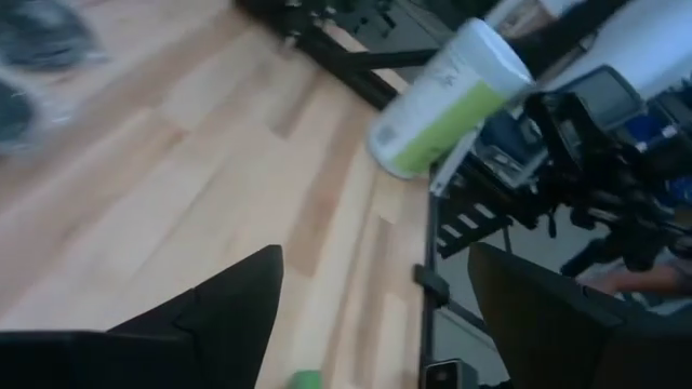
**Question:** Depth reading at the spot at pixel (557,314) in millimeters?
**Answer:** 69 millimeters

**Question:** Estimate how far from the lens the spot at pixel (423,346) is. (in millimeters)
**Answer:** 385 millimeters

**Question:** From where the camera stands, is the spot at pixel (331,336) or the spot at pixel (161,49) closer?
**Answer:** the spot at pixel (331,336)

**Question:** What depth does the camera see the spot at pixel (141,251) at in millimeters?
**Answer:** 267 millimeters

